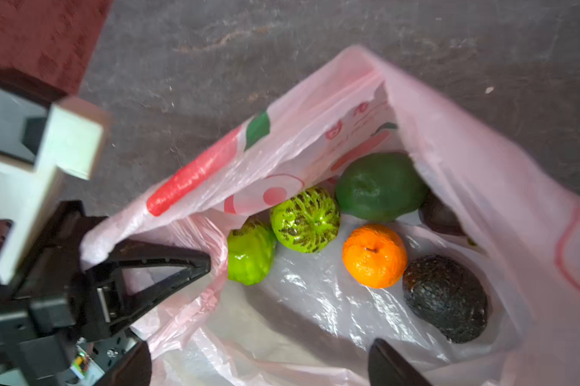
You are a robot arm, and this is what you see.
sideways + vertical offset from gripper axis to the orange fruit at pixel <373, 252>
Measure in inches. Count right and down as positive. 4.6, 2.3
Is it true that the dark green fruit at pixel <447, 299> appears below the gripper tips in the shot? no
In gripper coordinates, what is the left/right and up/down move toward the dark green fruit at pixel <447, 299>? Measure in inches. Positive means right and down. 6.4, 2.9
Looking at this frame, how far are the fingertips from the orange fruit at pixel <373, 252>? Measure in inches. 7.6
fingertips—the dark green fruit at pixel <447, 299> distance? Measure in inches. 8.0
